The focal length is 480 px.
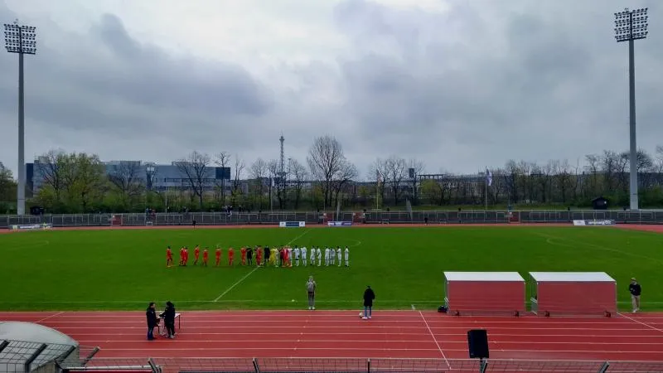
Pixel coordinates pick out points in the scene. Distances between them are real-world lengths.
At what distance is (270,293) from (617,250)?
2664 cm

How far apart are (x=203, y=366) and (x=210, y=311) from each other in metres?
6.96

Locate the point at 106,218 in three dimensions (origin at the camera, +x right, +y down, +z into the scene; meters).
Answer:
(-31.27, 4.43, 66.56)

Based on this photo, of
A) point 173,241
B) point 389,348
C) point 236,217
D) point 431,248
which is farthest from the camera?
point 236,217

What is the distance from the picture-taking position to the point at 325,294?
2180 cm

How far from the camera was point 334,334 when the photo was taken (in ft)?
52.2

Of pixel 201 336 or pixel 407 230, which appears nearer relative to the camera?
pixel 201 336

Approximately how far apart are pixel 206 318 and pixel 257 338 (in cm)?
339

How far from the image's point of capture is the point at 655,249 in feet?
117

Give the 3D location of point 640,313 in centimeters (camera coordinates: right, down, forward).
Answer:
(1187, 489, 1842)

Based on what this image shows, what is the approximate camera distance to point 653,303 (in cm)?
1984

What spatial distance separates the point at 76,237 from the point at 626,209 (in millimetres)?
72058

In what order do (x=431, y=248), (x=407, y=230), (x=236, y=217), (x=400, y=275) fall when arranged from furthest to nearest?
(x=236, y=217) → (x=407, y=230) → (x=431, y=248) → (x=400, y=275)

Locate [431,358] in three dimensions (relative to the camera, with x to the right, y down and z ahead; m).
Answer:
(2.83, 4.87, 13.55)

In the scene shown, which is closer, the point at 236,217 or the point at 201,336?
the point at 201,336

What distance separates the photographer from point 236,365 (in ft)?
41.5

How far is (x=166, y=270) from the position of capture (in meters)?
28.4

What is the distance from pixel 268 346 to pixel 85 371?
720 centimetres

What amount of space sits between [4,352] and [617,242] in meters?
43.6

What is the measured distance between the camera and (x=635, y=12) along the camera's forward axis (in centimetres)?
6009

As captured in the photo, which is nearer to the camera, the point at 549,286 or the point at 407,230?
the point at 549,286

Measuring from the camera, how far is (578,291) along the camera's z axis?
18.2m

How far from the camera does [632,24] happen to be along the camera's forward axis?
60.7m
